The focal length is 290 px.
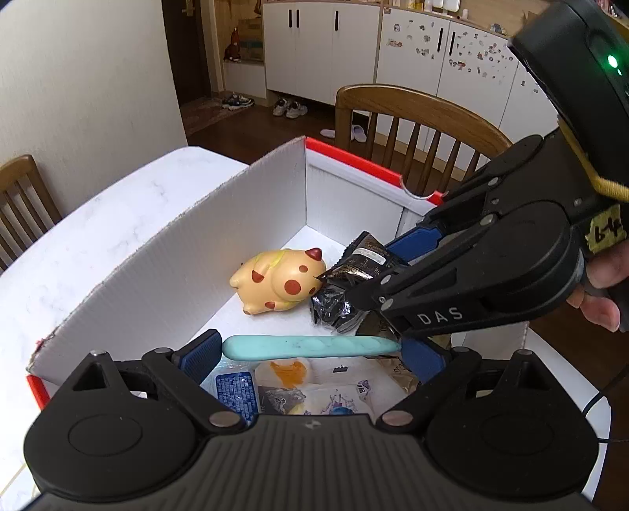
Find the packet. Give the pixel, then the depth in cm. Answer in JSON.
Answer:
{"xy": [353, 267], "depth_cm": 18.6}

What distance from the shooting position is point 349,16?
1.330 metres

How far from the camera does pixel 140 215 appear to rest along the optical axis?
0.335 metres

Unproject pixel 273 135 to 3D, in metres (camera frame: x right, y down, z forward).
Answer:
(-0.272, -0.915, 1.978)

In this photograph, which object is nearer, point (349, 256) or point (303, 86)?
point (349, 256)

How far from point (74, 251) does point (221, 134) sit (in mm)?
1992

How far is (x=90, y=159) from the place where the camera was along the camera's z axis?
77.5 cm

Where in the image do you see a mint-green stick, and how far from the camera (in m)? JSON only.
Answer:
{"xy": [311, 347], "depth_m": 0.140}

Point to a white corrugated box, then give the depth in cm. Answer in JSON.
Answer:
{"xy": [220, 252], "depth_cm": 22.1}

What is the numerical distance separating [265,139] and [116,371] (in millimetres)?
2085

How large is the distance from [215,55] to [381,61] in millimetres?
1684

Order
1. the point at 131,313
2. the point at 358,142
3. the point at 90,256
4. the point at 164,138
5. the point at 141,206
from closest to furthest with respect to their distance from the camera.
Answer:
the point at 131,313 → the point at 90,256 → the point at 141,206 → the point at 164,138 → the point at 358,142

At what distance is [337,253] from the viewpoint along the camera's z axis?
29.5cm

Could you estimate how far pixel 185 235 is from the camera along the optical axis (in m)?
0.182

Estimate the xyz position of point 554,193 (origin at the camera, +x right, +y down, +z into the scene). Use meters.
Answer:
(0.087, -0.024, 0.077)

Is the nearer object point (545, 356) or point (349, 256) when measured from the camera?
point (349, 256)

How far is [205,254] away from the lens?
20.7 centimetres

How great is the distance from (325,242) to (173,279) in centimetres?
16.3

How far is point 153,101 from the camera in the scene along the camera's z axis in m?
0.865

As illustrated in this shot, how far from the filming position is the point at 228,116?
7.266ft

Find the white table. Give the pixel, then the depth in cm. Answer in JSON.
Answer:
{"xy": [78, 235], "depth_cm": 31.3}
